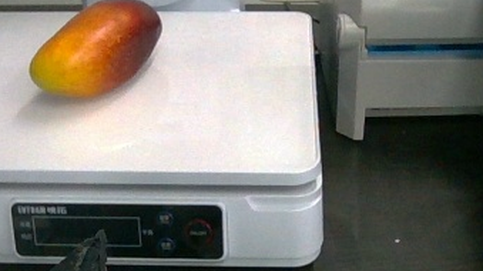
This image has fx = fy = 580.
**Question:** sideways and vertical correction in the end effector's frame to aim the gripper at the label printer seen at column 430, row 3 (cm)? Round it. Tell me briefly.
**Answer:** It's 11cm right and 9cm down.

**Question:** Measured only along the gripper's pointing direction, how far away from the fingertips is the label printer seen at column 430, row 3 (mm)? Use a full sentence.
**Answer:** Along where the gripper points, the separation between its tips and the label printer seen at column 430, row 3 is 395mm.

